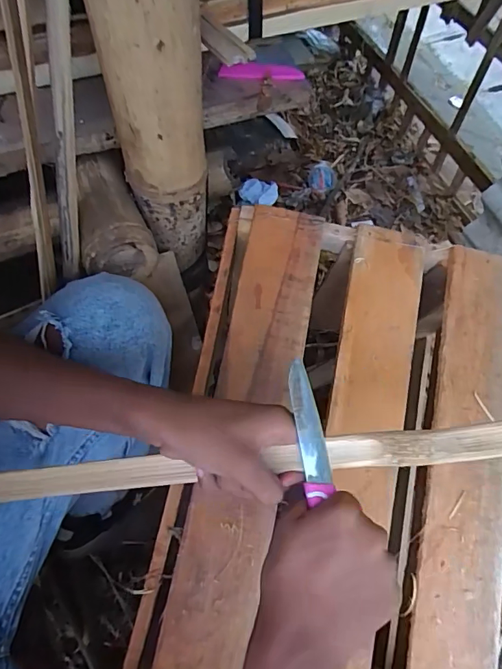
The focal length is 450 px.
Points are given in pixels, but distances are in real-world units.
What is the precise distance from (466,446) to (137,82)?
0.37 m

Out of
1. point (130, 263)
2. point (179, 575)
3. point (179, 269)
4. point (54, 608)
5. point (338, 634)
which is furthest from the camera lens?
point (54, 608)

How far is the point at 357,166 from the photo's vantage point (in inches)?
48.58

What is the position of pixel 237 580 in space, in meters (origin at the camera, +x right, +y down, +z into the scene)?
(-0.013, 0.242, 0.442)

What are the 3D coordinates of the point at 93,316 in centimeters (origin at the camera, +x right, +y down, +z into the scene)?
(-14.1, -1.6, 40.2)

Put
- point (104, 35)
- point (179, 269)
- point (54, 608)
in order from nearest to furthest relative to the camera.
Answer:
point (104, 35) < point (179, 269) < point (54, 608)

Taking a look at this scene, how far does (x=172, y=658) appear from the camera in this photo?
423 mm

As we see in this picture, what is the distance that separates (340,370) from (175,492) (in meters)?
0.22

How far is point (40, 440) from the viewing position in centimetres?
41.8

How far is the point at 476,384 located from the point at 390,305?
13.1 cm

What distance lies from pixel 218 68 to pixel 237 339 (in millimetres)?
307

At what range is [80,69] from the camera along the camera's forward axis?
0.51 metres

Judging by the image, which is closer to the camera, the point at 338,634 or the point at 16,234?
the point at 338,634

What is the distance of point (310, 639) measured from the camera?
26.7 centimetres

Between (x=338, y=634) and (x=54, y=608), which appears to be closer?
(x=338, y=634)

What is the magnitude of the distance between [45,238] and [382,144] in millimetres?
1125

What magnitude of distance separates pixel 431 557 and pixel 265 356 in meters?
0.27

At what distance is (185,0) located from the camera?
1.042 ft

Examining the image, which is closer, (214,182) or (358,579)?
(358,579)

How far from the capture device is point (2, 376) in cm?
35.6

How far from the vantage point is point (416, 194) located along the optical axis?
3.924 ft

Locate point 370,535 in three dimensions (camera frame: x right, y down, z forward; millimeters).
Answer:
(77, 129, 290)

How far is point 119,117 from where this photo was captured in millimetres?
404
